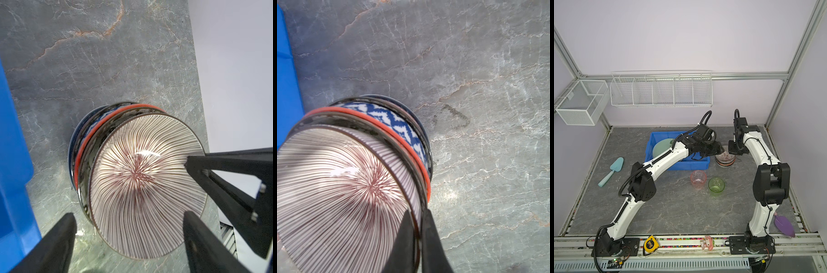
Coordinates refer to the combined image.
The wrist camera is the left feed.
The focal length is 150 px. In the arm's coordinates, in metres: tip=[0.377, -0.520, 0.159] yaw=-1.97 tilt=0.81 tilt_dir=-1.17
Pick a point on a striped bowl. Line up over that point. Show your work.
Striped bowl: at (141, 179)
Spot straight below the gripper: (63, 182)
Offset right in the picture ≈ 0.062 m
Offset up in the picture ≈ 0.009 m
Picture right, in the arm's axes = (cos(yaw), sin(yaw)) = (cos(-1.97), sin(-1.97)) = (-0.389, -0.921)
Picture up, in the arm's axes = (-sin(yaw), cos(yaw)) = (0.921, -0.389)
Move = offset right · picture right + offset up · picture up = 0.062 · (-0.389, -0.921) + 0.009 · (0.921, -0.389) = (-0.016, -0.061) m
Goal = tip + move = (0.377, -0.520) + (-0.016, -0.061) = (0.361, -0.581) m
Length of the move = √((-0.016)² + (-0.061)²) = 0.063 m
Already lined up (within 0.02 m)? 0.063 ≥ 0.02, so no
